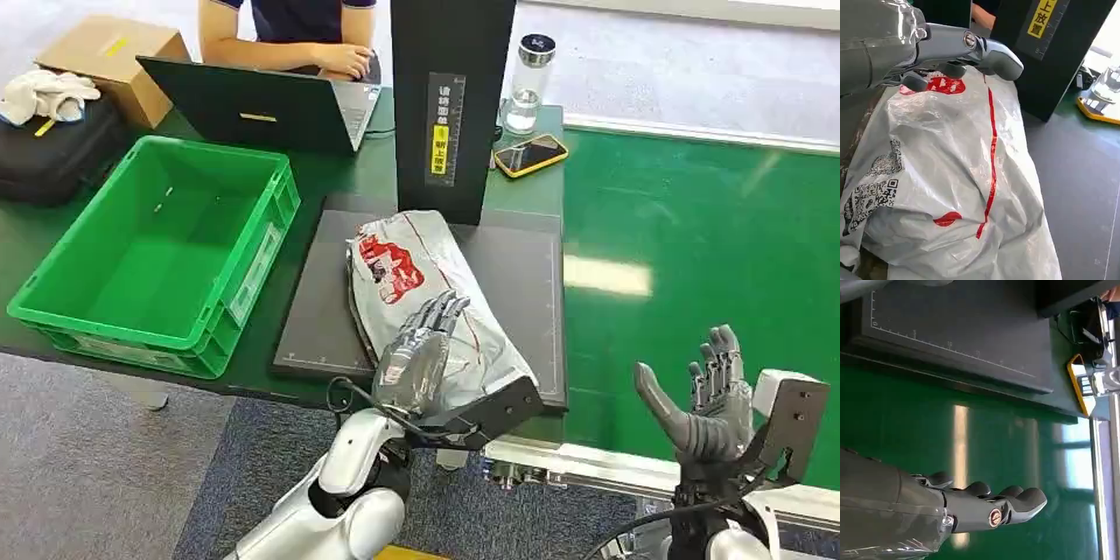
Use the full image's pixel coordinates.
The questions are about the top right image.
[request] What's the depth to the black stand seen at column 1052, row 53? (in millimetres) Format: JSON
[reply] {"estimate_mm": 392}
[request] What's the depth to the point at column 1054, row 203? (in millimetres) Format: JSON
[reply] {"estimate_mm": 286}
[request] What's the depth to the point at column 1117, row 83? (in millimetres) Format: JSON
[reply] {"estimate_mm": 526}
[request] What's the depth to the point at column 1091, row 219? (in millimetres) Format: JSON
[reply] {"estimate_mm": 284}
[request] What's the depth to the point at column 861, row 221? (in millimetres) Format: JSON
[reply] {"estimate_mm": 154}
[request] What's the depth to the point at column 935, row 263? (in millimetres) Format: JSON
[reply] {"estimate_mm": 179}
